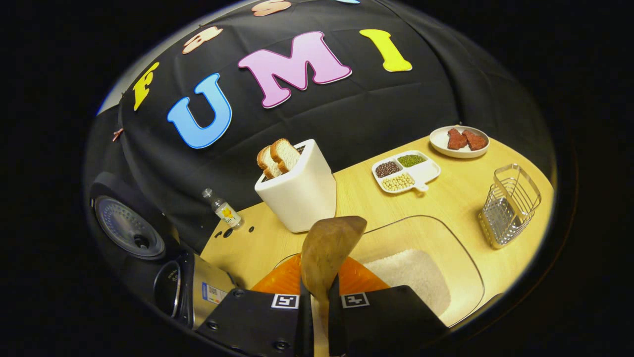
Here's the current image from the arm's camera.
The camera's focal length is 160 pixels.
Query: Work out how far the white toaster is from the camera's viewpoint. Roughly is fine. Don't use digits.
Result: twelve inches
Query: i need the depth for point 298,181
Roughly is fine. Don't use digits.
Result: eleven inches
Query: camera distance: point 411,209 less than point 278,209? Return a boolean.
Result: true
Query: I want to know how far the wooden spoon is from the camera. Roughly is fine. Don't use digits.
Result: four inches
Query: Point to a small bottle.
Result: 223,208
